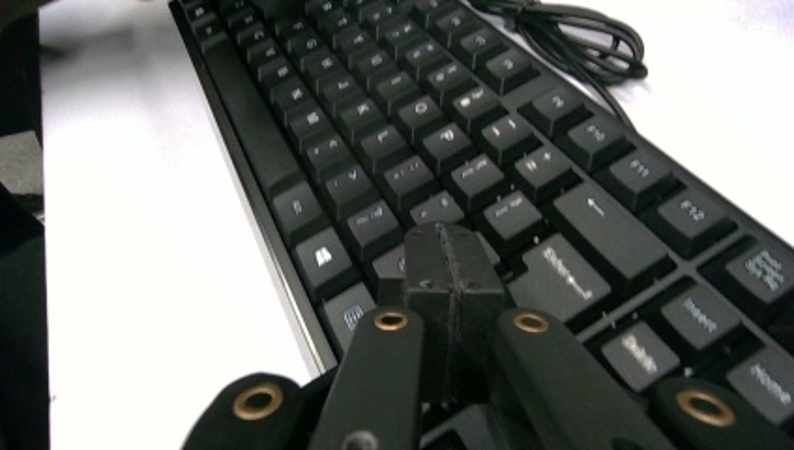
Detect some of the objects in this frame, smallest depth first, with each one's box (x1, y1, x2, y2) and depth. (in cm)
black keyboard: [170, 0, 794, 437], 16.1 cm
black coiled cable: [470, 0, 648, 128], 17.9 cm

